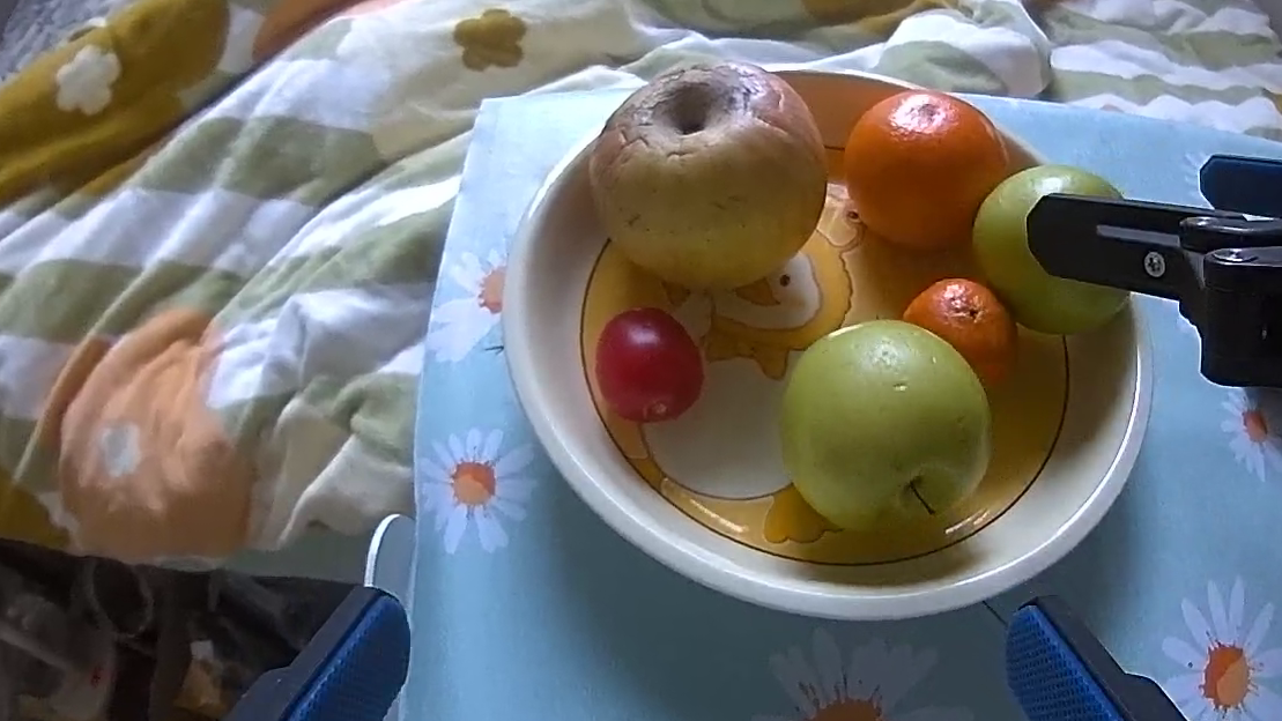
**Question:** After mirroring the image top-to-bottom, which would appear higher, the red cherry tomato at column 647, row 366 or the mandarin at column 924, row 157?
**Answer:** the red cherry tomato

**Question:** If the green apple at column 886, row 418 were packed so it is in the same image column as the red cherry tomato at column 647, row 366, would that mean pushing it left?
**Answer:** yes

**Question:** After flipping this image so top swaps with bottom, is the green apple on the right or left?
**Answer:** right

